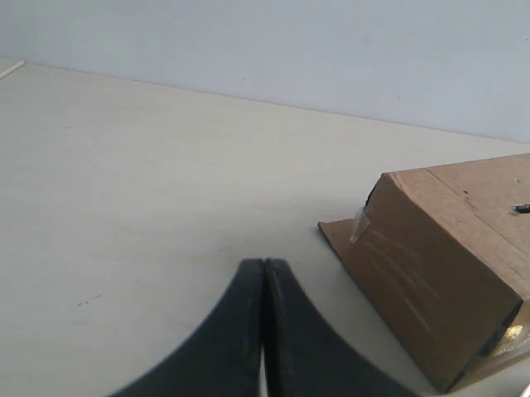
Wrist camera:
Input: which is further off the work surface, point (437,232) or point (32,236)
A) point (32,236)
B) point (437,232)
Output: B
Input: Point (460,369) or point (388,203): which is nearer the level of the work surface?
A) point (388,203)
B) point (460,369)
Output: B
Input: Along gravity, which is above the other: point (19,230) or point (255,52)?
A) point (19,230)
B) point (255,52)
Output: B
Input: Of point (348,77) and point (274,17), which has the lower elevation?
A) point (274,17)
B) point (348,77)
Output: B
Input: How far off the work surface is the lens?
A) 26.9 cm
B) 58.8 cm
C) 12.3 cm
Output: A
